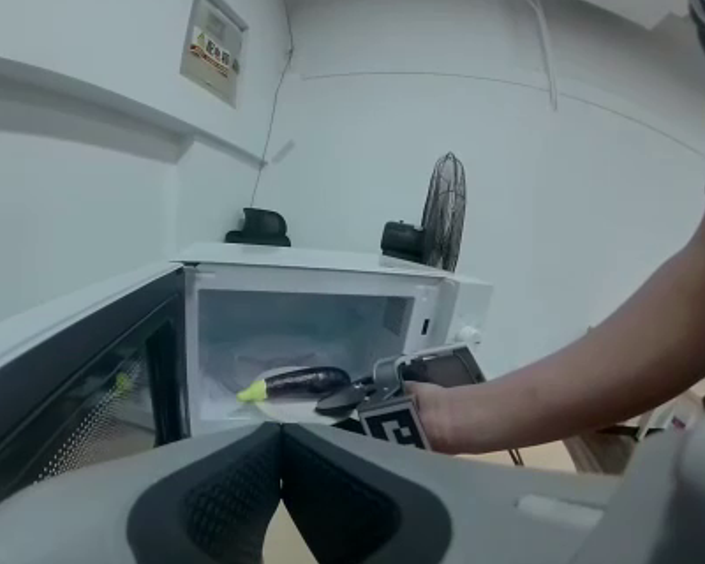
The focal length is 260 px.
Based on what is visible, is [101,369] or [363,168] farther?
[363,168]

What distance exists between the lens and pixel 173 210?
1064mm

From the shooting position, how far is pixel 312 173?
169.5cm

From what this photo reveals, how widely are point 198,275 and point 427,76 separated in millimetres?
1977

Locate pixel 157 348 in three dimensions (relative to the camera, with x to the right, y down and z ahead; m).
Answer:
(-0.167, 0.058, 0.187)

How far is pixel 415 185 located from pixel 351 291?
1518mm

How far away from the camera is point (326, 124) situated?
1647 millimetres

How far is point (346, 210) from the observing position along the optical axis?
1.709m

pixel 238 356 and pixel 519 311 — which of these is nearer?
pixel 238 356

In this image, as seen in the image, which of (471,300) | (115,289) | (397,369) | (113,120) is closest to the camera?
(115,289)

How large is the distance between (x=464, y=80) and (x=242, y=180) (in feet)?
5.160

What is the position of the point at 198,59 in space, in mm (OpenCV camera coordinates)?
(-626, -1047, 878)

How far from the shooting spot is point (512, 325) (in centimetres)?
170.9

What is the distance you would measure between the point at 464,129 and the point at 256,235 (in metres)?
1.449

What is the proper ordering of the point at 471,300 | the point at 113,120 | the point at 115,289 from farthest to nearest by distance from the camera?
the point at 113,120
the point at 471,300
the point at 115,289

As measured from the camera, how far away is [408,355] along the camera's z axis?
0.911ft

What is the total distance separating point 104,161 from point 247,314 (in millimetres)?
863

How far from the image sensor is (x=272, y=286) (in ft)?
0.926

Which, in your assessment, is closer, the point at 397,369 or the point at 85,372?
the point at 85,372

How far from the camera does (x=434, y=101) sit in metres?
1.571

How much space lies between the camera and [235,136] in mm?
1252

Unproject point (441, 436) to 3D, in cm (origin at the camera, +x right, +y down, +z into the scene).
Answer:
(7.4, 11.6, 19.2)

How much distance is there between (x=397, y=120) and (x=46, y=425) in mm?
1946
